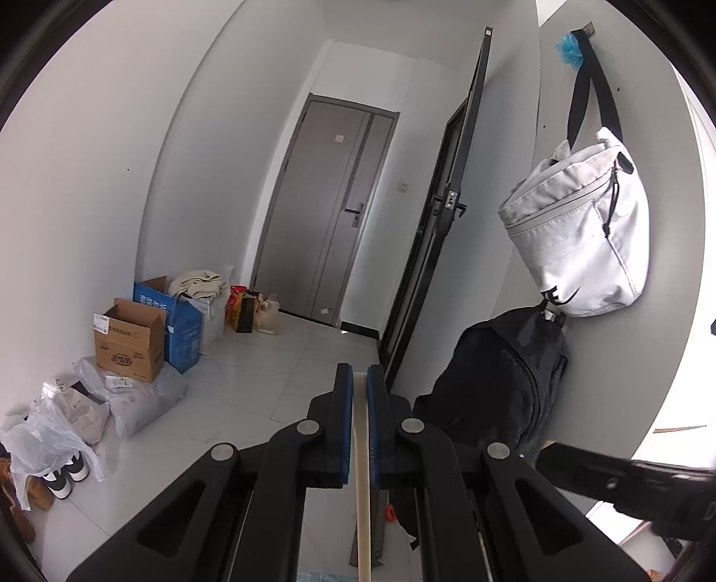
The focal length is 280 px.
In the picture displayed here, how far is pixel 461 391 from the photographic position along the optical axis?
16.82 inches

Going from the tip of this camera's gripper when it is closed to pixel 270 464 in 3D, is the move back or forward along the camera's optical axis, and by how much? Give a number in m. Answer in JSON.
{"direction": "back", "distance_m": 0.067}

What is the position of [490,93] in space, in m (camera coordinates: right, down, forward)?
(0.649, -1.040, 0.930)

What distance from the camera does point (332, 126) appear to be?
6.768 ft

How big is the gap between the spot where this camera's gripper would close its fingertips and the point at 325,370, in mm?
1549

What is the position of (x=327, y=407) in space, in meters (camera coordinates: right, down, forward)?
(-0.010, 0.035, 0.090)

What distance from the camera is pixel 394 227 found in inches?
88.84

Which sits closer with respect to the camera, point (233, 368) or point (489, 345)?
point (489, 345)

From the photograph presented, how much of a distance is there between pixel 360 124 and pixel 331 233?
103.4 cm

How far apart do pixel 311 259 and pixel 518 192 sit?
7.118ft

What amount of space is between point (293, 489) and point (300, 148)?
2.556m

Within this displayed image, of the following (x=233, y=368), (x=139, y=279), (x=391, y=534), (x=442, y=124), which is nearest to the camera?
(x=391, y=534)

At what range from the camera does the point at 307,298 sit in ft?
7.968

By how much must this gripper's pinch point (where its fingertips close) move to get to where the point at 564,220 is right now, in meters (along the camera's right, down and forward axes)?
(0.235, -0.132, 0.106)

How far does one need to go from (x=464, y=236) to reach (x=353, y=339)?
1474mm

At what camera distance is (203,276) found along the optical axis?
1.194 meters

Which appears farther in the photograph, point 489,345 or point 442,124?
point 442,124

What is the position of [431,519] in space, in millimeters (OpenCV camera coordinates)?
(17, 48, 47)

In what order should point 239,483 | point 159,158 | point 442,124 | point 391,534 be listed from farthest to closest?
point 442,124
point 159,158
point 391,534
point 239,483

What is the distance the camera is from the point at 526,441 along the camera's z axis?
31.9 cm

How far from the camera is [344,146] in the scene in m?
2.111

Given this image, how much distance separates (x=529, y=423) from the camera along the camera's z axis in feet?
1.001

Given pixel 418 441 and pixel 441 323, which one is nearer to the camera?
pixel 418 441

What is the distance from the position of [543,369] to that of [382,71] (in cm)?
277.7

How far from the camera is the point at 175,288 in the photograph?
1111 mm

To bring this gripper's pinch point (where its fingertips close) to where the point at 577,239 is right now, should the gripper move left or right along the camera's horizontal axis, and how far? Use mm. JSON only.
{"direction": "right", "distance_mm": 258}

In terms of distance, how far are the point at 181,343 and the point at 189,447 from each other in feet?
1.556
